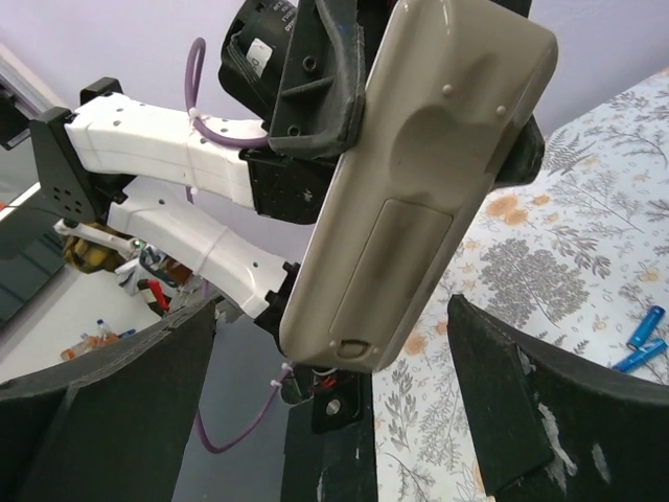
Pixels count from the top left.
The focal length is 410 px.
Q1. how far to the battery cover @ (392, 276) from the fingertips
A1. 28 millimetres

